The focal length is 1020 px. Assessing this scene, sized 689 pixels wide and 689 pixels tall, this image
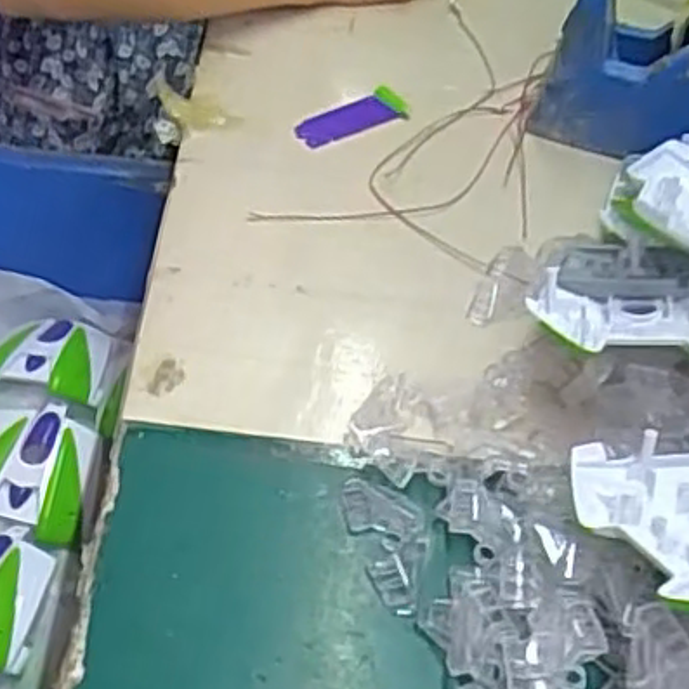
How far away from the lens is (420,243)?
585 millimetres

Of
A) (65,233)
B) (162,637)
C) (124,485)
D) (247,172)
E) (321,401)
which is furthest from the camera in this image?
(65,233)

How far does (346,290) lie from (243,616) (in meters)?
0.209

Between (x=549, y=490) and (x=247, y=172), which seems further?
(x=247, y=172)

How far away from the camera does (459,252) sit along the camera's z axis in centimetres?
57.9

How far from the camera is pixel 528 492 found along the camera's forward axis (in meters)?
0.455

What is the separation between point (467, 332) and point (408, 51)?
11.90 inches

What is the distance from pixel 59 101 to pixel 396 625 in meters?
0.537

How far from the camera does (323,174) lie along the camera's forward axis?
0.624 metres

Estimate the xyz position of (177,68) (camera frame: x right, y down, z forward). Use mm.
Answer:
(-138, -225, 824)

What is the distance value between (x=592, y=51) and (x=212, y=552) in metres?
0.406

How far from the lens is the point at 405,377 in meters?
0.496

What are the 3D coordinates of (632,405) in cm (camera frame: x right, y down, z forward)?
(13.1, 2.8, 48.7)

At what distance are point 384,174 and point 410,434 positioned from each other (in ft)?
0.675

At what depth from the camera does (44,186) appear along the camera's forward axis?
69.4 cm

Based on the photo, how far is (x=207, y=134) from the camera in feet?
2.079

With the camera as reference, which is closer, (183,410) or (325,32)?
(183,410)

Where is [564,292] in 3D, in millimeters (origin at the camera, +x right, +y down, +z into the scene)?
(108, -26, 527)

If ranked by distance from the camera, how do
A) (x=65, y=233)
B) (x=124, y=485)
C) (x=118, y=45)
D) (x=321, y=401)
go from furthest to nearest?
(x=118, y=45)
(x=65, y=233)
(x=321, y=401)
(x=124, y=485)

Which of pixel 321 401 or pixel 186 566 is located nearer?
pixel 186 566

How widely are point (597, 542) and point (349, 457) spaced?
0.371 ft

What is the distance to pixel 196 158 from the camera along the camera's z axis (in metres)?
0.620

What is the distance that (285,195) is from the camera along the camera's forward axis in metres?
0.602
